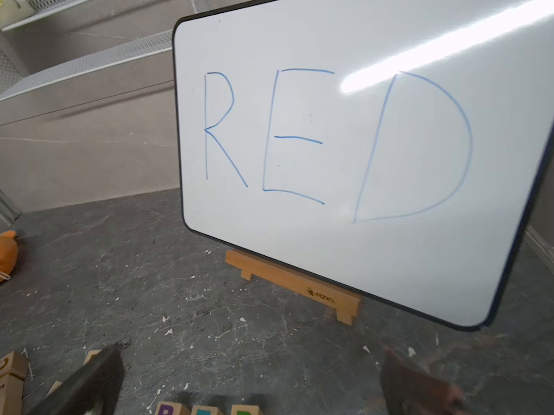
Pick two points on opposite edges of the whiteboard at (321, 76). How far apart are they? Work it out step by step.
Physical span ~ 41.1 cm
Edge pixels: (176, 26), (543, 153)
Apparent span = sqrt((543 - 176)**2 + (153 - 26)**2) = 388 px
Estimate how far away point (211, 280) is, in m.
0.441
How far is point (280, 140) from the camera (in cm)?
31.6
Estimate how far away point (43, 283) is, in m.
0.531
